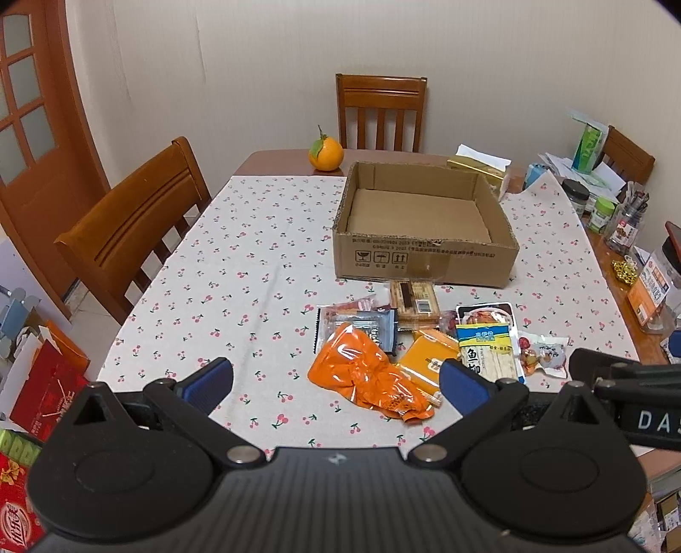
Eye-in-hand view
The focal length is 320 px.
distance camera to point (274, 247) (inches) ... 19.9
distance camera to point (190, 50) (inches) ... 43.2
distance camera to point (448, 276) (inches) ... 16.6
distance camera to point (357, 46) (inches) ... 42.1
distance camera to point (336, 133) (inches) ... 54.4
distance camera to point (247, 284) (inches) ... 17.7
